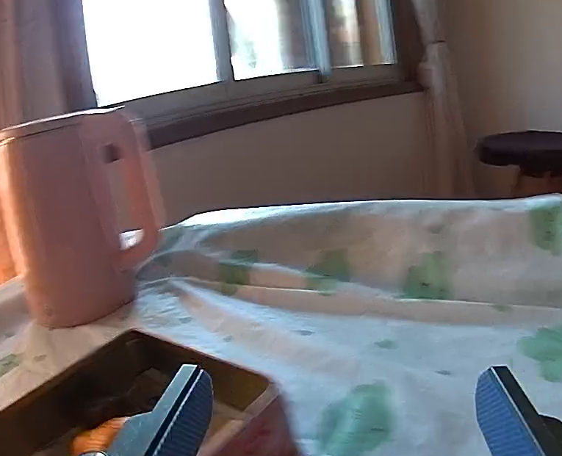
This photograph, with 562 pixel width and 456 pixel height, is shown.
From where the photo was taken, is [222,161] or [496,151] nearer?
[222,161]

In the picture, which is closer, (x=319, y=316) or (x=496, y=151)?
(x=319, y=316)

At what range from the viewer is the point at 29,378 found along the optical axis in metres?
0.35

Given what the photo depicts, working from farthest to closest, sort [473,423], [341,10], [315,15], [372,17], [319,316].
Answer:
[372,17] > [341,10] > [315,15] > [319,316] > [473,423]

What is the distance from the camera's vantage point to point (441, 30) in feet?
6.85

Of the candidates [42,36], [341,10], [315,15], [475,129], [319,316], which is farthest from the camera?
[475,129]

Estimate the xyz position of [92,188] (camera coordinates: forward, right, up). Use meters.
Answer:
(0.440, -0.196, 0.042)

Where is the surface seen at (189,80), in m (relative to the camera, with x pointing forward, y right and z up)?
(1.465, -0.319, 0.502)

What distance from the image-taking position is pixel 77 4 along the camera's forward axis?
1052 mm

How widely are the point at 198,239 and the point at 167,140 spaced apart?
904 mm

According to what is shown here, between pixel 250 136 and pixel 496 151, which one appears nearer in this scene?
pixel 250 136

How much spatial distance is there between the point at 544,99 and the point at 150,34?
196.0 cm

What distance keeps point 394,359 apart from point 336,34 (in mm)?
1886

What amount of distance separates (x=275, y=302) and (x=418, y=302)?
12.7 cm

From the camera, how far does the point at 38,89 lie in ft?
3.26

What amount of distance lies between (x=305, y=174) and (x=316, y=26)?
0.65m

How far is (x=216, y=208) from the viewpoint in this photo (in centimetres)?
148.0

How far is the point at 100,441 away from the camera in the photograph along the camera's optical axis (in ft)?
0.72

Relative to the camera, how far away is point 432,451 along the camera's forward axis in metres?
0.21

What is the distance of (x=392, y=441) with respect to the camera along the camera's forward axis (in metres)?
0.23

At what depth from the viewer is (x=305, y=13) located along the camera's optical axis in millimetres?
1786

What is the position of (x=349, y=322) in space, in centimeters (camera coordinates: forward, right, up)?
(35.0, 5.4, -7.5)

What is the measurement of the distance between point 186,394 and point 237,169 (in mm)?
1446
